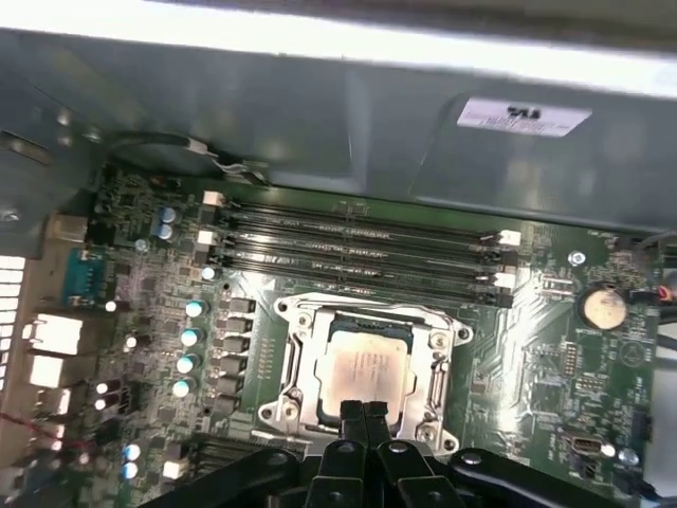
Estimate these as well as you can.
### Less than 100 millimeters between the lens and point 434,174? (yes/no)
no

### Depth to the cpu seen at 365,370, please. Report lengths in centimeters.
21 centimeters

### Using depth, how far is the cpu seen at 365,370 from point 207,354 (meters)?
0.08 meters

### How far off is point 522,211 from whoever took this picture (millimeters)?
210 millimeters

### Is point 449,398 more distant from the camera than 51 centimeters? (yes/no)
no

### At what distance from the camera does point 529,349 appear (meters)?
0.21 meters

